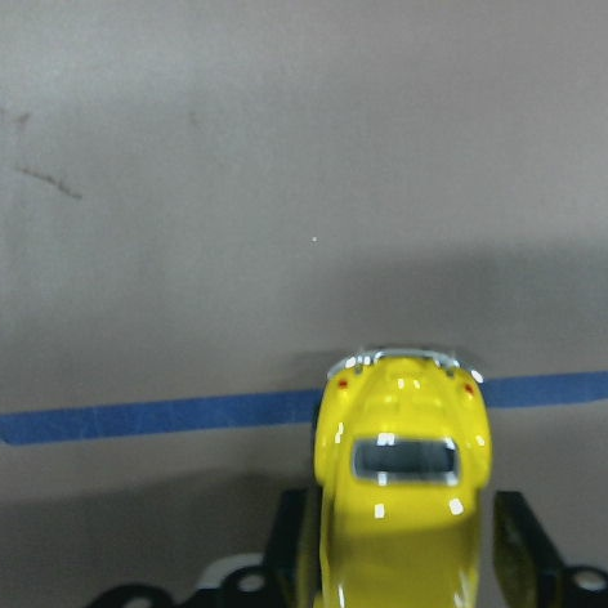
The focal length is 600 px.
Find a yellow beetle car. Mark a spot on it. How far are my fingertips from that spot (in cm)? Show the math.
Where the fingertips would meet: pixel (400, 525), depth: about 16.0 cm
Yellow beetle car: pixel (403, 432), depth: about 15.2 cm
Forward = object depth - fingertip depth = 15.2 - 16.0 = -0.8 cm
Right of the fingertips: about 0.0 cm
Down from the fingertips: about -2.7 cm
Total distance = sqrt(forward^2 + right^2 + down^2) = sqrt((-0.8)^2 + 0.0^2 + (-2.7)^2) = 2.8 cm
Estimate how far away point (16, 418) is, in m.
0.173
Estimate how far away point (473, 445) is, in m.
0.156
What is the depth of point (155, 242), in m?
0.169
